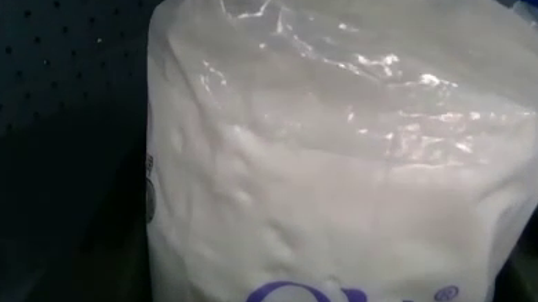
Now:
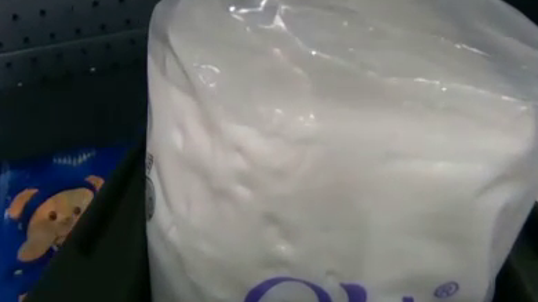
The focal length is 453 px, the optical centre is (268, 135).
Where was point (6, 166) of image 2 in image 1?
out of view
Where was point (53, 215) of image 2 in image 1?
out of view
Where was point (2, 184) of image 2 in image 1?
out of view
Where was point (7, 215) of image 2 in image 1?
out of view
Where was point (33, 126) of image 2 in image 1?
out of view
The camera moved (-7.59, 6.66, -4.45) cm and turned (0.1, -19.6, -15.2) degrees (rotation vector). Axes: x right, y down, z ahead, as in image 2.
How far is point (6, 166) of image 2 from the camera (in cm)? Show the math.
In image 1: out of view, so can't triangulate
Estimated depth: about 33.1 cm
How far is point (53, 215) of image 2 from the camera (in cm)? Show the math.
In image 1: out of view, so can't triangulate
Estimated depth: about 30.0 cm
